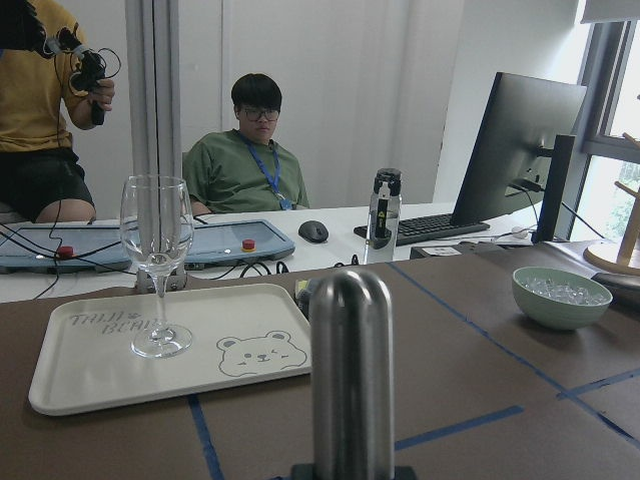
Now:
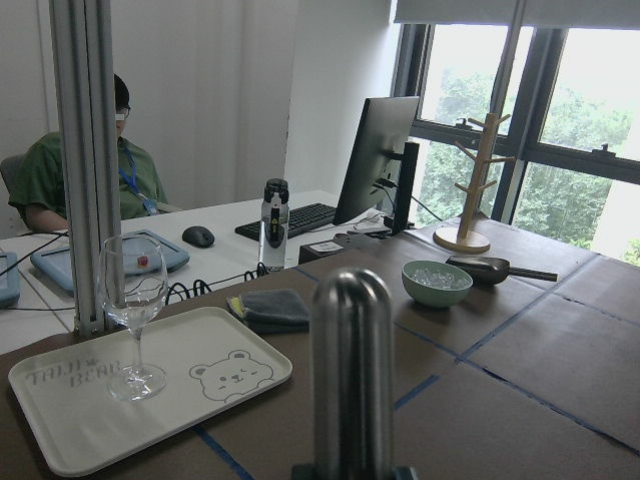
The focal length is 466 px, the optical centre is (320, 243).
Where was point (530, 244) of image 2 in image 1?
out of view
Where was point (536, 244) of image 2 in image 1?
out of view
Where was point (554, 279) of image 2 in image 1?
out of view
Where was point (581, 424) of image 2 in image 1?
out of view
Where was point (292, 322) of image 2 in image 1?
hidden
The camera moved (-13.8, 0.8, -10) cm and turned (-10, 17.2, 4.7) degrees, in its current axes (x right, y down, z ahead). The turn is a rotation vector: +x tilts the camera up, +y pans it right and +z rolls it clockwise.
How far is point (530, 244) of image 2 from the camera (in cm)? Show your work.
Match in image 1: out of view, so can't triangulate
Depth by eye ≈ 131.3 cm
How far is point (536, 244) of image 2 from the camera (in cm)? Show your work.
Match in image 1: out of view, so can't triangulate
Depth by eye ≈ 131.8 cm
